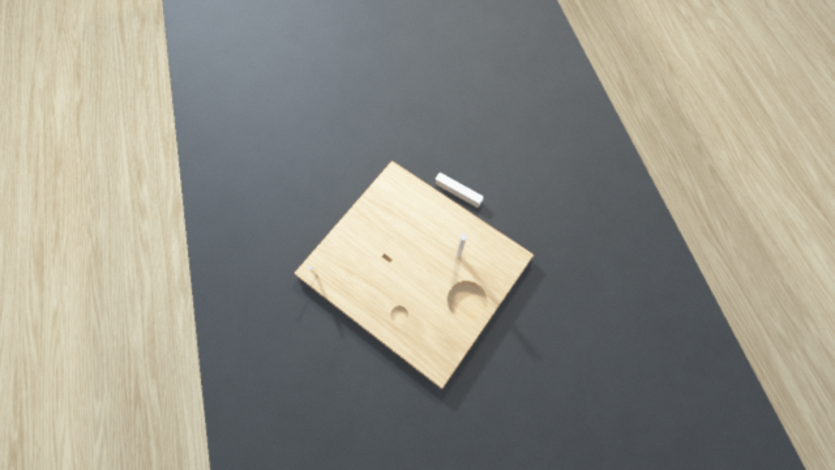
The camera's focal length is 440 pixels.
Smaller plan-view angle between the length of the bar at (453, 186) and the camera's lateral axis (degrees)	32 degrees
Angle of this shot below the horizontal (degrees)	69 degrees
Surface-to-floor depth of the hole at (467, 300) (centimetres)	1 cm
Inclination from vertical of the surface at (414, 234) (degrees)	90 degrees
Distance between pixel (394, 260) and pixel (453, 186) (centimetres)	12 cm
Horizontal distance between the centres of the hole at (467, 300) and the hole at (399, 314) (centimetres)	8 cm
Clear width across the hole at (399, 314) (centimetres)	2 cm
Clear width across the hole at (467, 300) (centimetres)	5 cm
